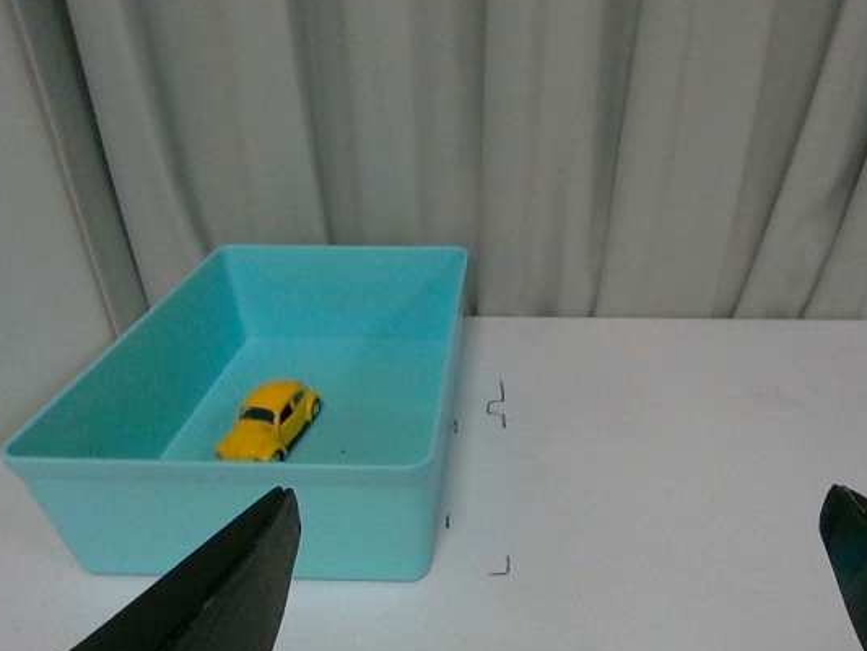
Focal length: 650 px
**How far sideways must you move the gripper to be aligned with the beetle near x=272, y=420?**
Left by 16.8 centimetres.

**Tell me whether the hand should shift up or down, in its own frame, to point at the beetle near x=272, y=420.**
Down.

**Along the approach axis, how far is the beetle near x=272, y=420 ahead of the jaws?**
30.7 centimetres.

